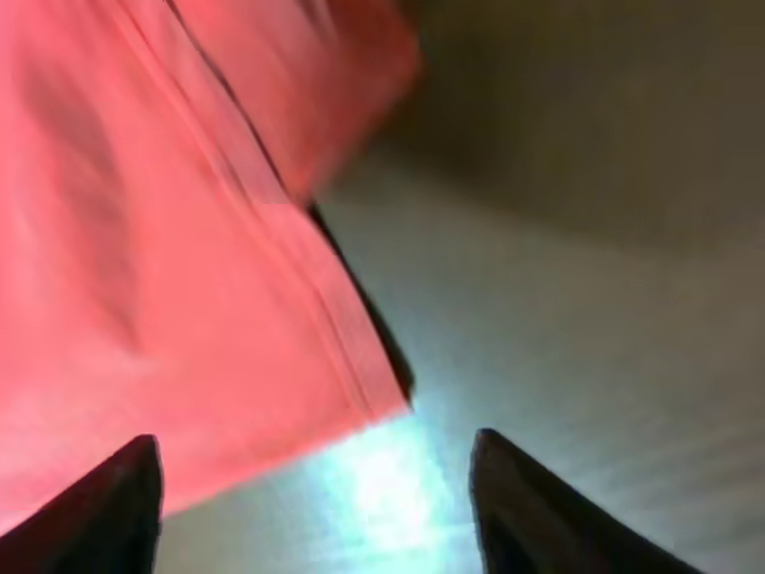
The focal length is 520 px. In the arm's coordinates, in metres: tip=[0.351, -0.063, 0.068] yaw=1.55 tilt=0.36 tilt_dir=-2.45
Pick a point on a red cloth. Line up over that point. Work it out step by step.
Red cloth: pixel (82, 294)
Spot straight below the gripper: (372, 354)
Offset right in the image ≈ -0.110 m
Offset up in the image ≈ 0.015 m
Image right, in the arm's axes = (cos(yaw), sin(yaw)) = (cos(1.55), sin(1.55)) = (0.021, 1.000)
Image up, in the arm's axes = (-sin(yaw), cos(yaw)) = (-1.000, 0.021)
Move = offset right * image right + offset up * image up = -0.110 * (0.021, 1.000) + 0.015 * (-1.000, 0.021) = (-0.017, -0.110) m
Target = tip + move = (0.351, -0.063) + (-0.017, -0.110) = (0.334, -0.173) m
Length of the move = sqrt((-0.017)^2 + (-0.110)^2) = 0.111 m
Lined up already (within 0.02 m)? 0.111 >= 0.02, so no
